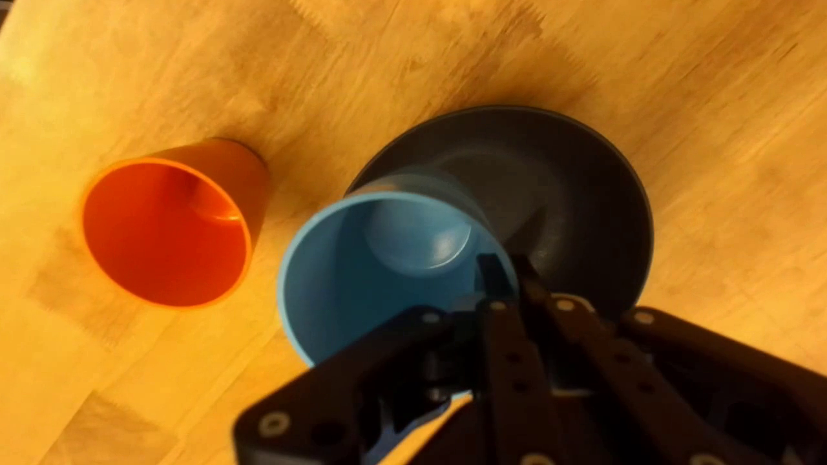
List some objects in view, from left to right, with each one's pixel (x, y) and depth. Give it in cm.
- orange cup: [177, 227], 28.3 cm
- black plate: [555, 192], 29.1 cm

